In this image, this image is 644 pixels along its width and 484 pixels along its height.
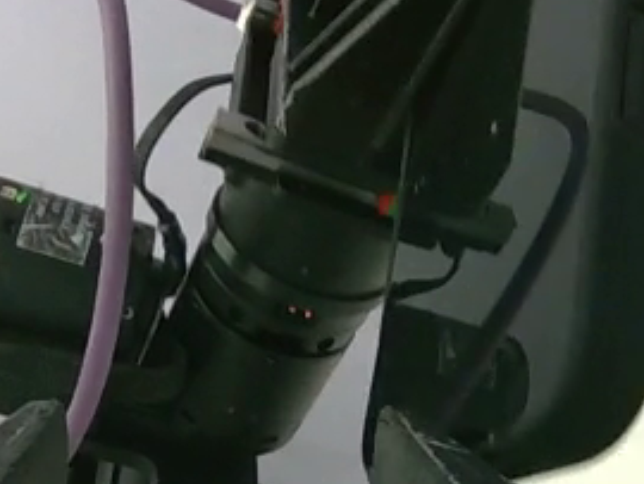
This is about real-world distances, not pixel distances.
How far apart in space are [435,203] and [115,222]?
113 millimetres

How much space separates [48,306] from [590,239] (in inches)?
7.11

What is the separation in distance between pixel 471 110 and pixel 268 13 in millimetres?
111

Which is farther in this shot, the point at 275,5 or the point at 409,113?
the point at 275,5

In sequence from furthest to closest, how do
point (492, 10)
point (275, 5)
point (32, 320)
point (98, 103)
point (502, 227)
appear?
point (98, 103) > point (275, 5) > point (32, 320) > point (492, 10) > point (502, 227)

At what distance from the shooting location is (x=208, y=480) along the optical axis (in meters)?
0.291

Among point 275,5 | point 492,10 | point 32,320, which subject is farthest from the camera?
point 275,5

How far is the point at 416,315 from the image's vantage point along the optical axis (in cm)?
18.0

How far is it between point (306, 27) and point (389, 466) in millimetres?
139

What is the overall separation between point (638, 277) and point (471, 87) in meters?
0.081

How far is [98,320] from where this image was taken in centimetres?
26.1

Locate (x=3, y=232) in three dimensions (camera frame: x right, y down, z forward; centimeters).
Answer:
(-9.1, -0.3, 26.4)

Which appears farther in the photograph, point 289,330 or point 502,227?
point 289,330

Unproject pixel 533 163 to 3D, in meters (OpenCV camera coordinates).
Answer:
(0.032, -0.012, 0.150)

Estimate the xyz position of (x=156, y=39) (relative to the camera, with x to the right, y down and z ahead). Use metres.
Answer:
(-0.092, -0.112, 0.524)

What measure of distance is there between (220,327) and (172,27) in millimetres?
294

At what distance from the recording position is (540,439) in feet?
0.394

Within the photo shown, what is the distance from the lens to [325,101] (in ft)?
0.671

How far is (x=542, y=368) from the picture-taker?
124 mm

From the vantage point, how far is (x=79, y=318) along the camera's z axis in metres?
0.266

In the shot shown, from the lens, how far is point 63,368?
10.58 inches

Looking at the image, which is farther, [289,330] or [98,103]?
[98,103]

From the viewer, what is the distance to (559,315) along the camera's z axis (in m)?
0.124
